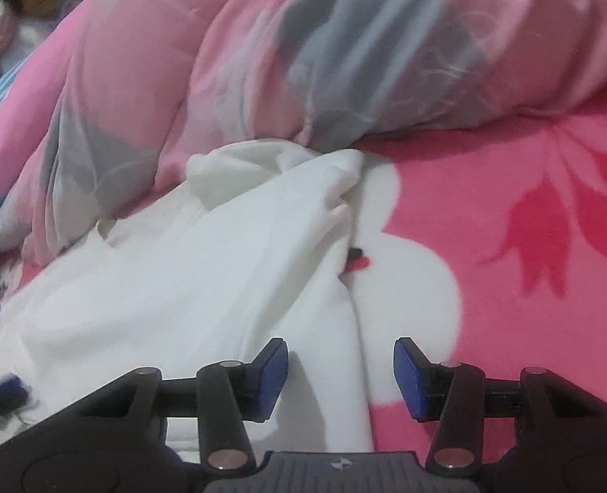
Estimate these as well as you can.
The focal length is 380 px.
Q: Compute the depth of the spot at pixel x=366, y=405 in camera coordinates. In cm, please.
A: Roughly 14.7 cm
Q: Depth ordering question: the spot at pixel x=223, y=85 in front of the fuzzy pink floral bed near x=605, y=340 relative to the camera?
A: Nope
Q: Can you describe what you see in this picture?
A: A white piece of cloth lies crumpled on a pink and white patterned surface, with pink and grey bedding behind it and a black gripper with blue fingertips in front.
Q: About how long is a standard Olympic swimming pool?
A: 50 metres
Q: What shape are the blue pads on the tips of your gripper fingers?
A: Roughly rectangular blocks
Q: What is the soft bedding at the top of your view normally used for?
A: It is normally used to keep someone warm and comfortable in bed.
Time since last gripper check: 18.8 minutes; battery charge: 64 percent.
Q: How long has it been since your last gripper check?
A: It has been 18.8 minutes since my last gripper check.
